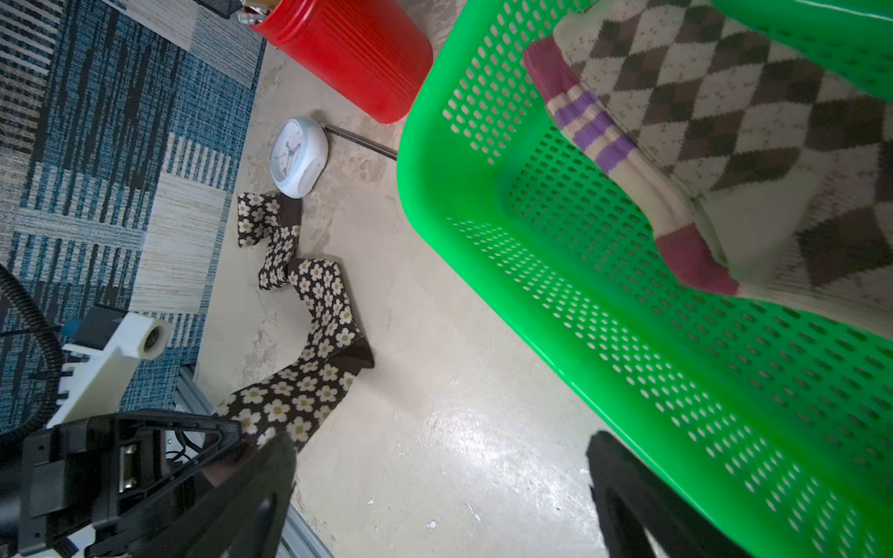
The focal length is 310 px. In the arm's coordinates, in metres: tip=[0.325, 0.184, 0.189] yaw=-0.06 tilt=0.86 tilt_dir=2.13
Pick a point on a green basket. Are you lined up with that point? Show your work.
Green basket: pixel (745, 394)
Where the gripper would land if lowered vertically: (571, 391)
Gap right in the image ≈ 0.099 m
Gap up in the image ≈ 0.006 m
Image right, in the arm's axes = (cos(yaw), sin(yaw)) = (cos(-0.06), sin(-0.06)) = (0.998, -0.060)
Image up, in the arm's axes = (-sin(yaw), cos(yaw)) = (0.060, 0.998)
Move = gap right * image right + gap up * image up = 0.099 * (0.998, -0.060) + 0.006 * (0.060, 0.998) = (0.099, 0.000) m
Goal = tip + move = (0.325, 0.184) + (0.099, 0.000) = (0.424, 0.184) m
Length of the move = sqrt(0.099^2 + 0.000^2) = 0.099 m
Lined up (within 0.02 m)? 0.099 >= 0.02, so no
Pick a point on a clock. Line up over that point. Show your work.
Clock: pixel (299, 156)
Where the gripper would land if lowered vertically: (571, 391)
Gap right in the image ≈ -0.327 m
Gap up in the image ≈ 0.268 m
Image right, in the arm's axes = (cos(yaw), sin(yaw)) = (cos(-0.06), sin(-0.06)) = (0.998, -0.060)
Image up, in the arm's axes = (-sin(yaw), cos(yaw)) = (0.060, 0.998)
Move = gap right * image right + gap up * image up = -0.327 * (0.998, -0.060) + 0.268 * (0.060, 0.998) = (-0.310, 0.287) m
Goal = tip + move = (0.325, 0.184) + (-0.310, 0.287) = (0.015, 0.471) m
Length of the move = sqrt((-0.310)^2 + 0.287^2) = 0.422 m
Lined up already (within 0.02 m)? 0.422 >= 0.02, so no
